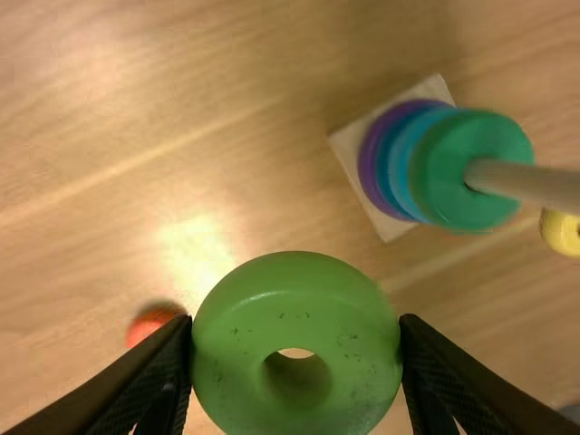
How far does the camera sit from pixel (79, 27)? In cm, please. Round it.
Depth: 22 cm.

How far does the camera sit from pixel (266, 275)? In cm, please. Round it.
Depth: 8 cm.

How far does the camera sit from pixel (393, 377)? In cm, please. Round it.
Depth: 8 cm.

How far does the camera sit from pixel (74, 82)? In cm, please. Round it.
Depth: 23 cm.

